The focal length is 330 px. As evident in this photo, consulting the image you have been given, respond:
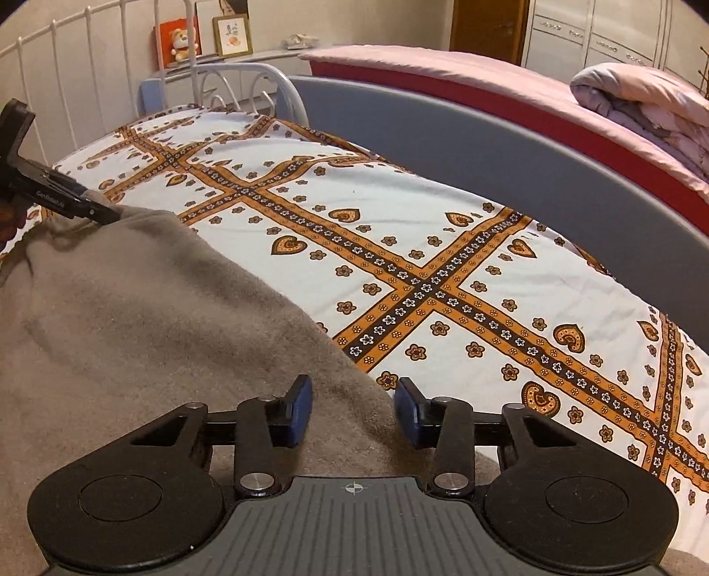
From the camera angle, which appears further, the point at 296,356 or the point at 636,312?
the point at 636,312

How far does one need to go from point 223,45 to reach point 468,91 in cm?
187.7

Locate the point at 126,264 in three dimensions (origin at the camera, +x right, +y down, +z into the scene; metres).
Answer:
(-0.147, -0.027, 0.176)

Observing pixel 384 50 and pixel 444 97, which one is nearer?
pixel 444 97

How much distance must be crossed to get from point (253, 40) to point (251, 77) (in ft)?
1.732

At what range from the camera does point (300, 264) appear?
8.01 inches

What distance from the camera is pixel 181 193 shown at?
267 mm

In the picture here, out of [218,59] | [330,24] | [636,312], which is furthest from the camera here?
[330,24]

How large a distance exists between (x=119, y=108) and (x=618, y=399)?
2.419m

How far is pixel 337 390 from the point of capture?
128 mm

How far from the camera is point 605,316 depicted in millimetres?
183

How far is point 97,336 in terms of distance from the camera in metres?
0.134

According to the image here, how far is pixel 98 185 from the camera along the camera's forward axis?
305 millimetres

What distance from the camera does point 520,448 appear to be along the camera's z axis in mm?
65

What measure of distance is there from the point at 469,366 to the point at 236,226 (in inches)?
7.35

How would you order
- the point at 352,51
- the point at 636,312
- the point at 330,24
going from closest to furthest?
the point at 636,312
the point at 352,51
the point at 330,24

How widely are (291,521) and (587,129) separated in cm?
85.9

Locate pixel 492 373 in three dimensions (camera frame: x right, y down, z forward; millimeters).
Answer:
(69, 33, 153)

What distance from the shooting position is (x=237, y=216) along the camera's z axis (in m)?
0.240

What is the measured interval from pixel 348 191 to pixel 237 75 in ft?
6.339

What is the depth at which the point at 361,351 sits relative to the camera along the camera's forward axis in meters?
0.161

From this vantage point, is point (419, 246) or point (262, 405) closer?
point (262, 405)

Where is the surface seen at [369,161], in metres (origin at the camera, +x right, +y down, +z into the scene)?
(0.015, -0.149, 0.315)
